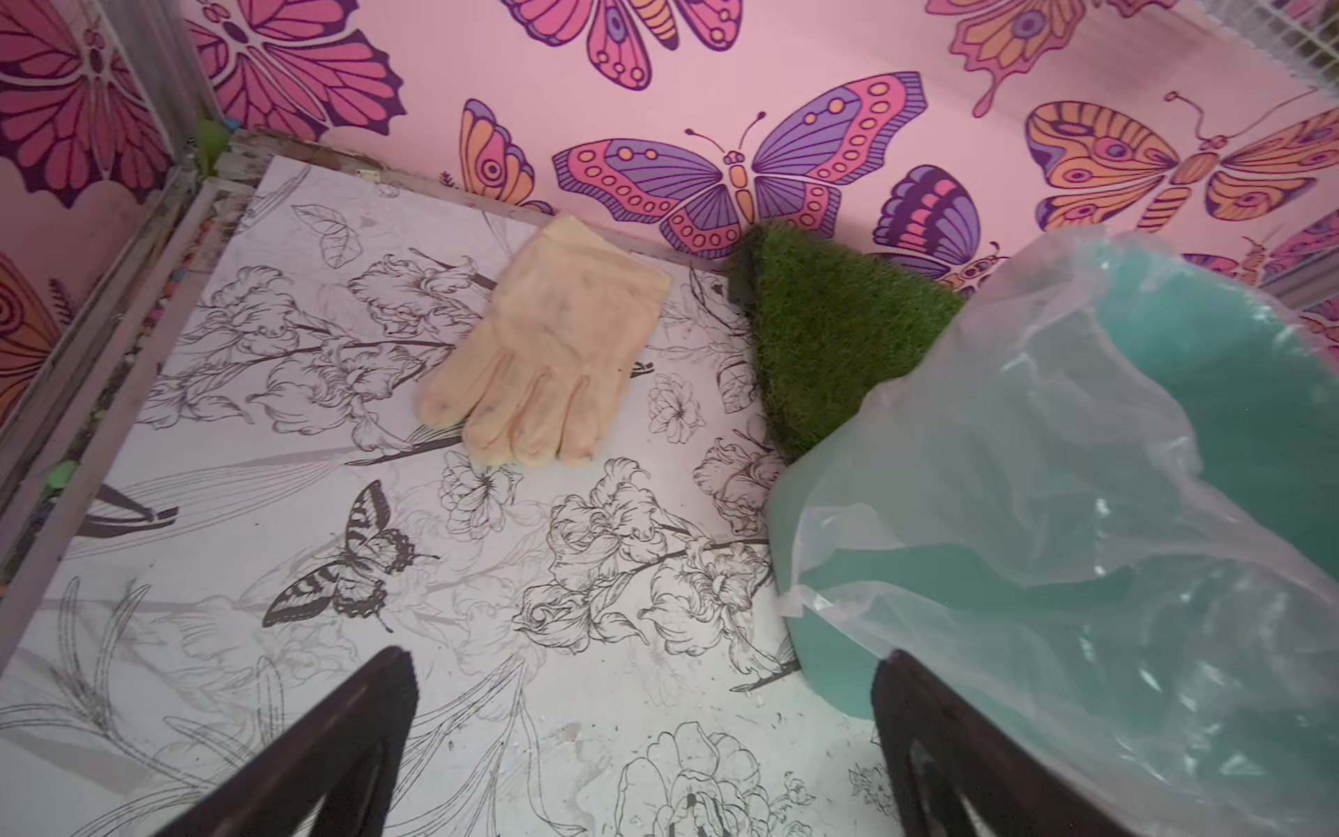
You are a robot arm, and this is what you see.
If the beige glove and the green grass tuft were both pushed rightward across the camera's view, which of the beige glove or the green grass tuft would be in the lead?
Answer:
The green grass tuft
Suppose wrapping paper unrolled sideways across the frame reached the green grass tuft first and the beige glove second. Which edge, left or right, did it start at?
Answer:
Right
